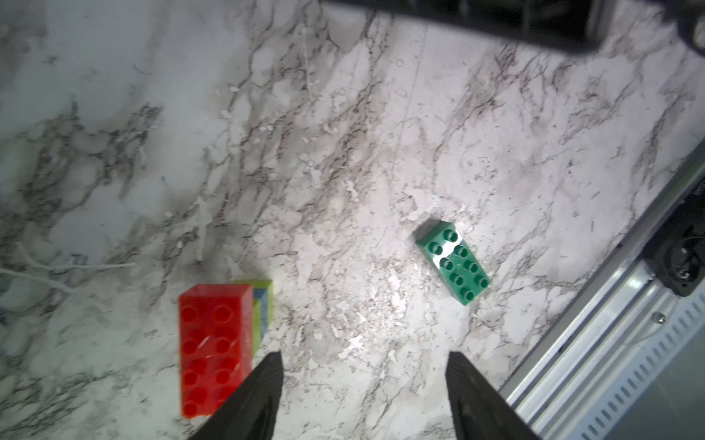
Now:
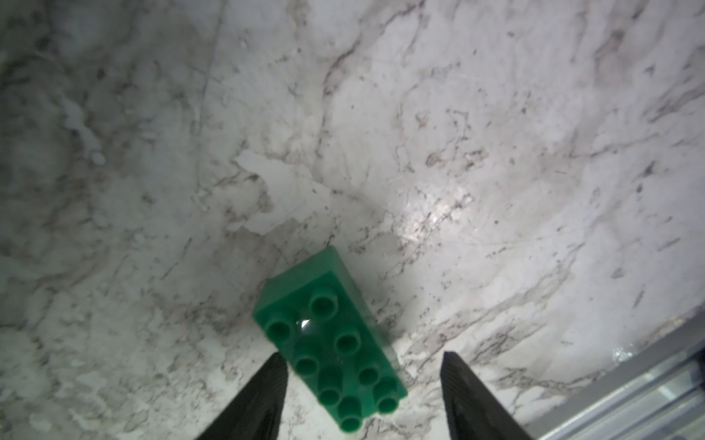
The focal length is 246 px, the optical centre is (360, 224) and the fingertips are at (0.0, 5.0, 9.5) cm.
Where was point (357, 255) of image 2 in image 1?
[453, 223]
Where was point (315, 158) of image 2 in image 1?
[432, 185]
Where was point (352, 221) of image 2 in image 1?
[449, 208]
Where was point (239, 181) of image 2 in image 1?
[405, 199]
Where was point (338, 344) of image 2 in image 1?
[460, 254]
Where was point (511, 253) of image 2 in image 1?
[520, 212]
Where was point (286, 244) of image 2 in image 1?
[423, 222]
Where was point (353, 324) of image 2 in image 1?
[463, 245]
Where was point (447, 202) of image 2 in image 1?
[487, 193]
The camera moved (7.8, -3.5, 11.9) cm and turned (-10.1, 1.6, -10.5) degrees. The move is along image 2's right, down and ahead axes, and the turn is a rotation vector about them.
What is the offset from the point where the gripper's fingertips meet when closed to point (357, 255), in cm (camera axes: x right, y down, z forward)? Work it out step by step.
In image 1: (453, 223)
Lens distortion: small
With the camera's turn undone = (453, 223) rotated by (10.1, -1.6, 10.5) degrees = (449, 196)
Shift in x = 449 - 357 = 92 px
Pixels from centre = 449 - 360 = 89 px
Depth = (focal length * move right - pixels from centre * move ahead) / shift = (246 * 7.8 - 89 * 11.9) / 92 = (1918.8 - 1059.1) / 92 = 859.7 / 92 = 9.3 cm
Right of the camera = (x - centre x) * depth / focal length = (357 - 360) * 9.3 / 246 = -0.1 cm
Down from the camera = (y - centre y) * depth / focal length = (255 - 224) * 9.3 / 246 = 1.2 cm
From the fingertips = (right, down, depth) - fingertips = (-0.1, 1.2, 9.3) - (0.0, 5.0, 9.5) = (-0.1, -3.8, -0.2) cm
Between the fingers? no
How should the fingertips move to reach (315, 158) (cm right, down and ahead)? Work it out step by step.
In image 1: (432, 185)
Lens distortion: small
With the camera's turn undone = (432, 185) rotated by (10.1, -1.6, 10.5) degrees = (437, 153)
Shift in x = 437 - 315 = 122 px
Pixels from centre = 437 - 360 = 77 px
Depth = (focal length * move right - pixels from centre * move ahead) / shift = (246 * 7.8 - 77 * 11.9) / 122 = (1918.8 - 916.3) / 122 = 1002.5 / 122 = 8.2 cm
Right of the camera = (x - centre x) * depth / focal length = (315 - 360) * 8.2 / 246 = -1.5 cm
Down from the camera = (y - centre y) * depth / focal length = (158 - 224) * 8.2 / 246 = -2.2 cm
From the fingertips = (right, down, depth) - fingertips = (-1.5, -2.2, 8.2) - (0.0, 5.0, 9.5) = (-1.5, -7.2, -1.3) cm
Between the fingers? no
